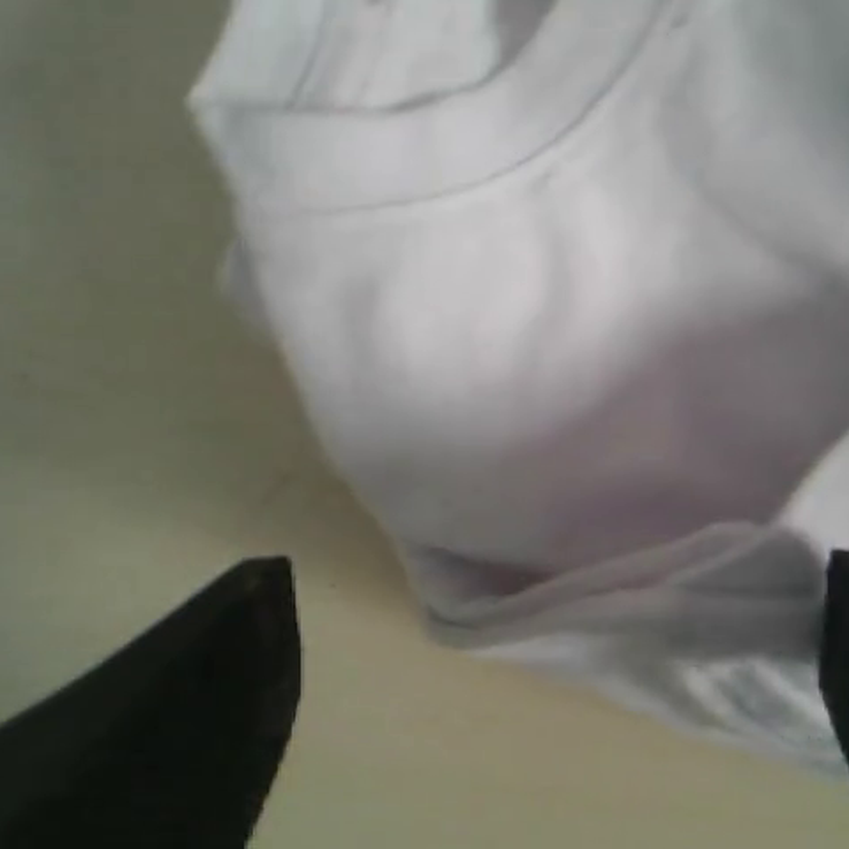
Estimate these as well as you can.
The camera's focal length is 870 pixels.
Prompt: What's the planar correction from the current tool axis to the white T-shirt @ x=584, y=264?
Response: 0.005 meters right, 0.030 meters up

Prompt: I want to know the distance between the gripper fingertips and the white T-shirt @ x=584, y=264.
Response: 0.093 meters

